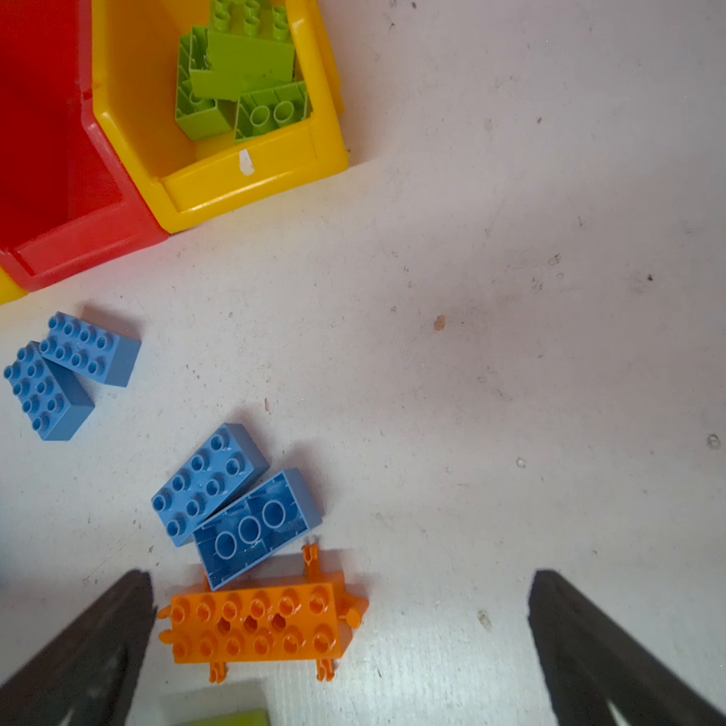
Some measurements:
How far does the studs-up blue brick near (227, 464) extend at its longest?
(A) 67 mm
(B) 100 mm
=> A
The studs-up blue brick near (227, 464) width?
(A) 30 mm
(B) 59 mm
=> A
